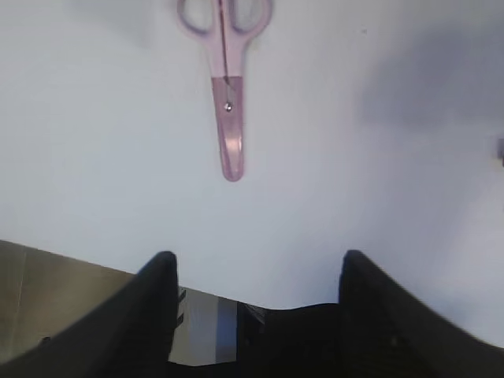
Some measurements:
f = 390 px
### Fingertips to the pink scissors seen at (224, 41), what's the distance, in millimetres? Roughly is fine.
151

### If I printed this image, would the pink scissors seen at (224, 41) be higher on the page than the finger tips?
yes

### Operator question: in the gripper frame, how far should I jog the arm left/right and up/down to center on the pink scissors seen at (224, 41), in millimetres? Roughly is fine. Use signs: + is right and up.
-19, 65

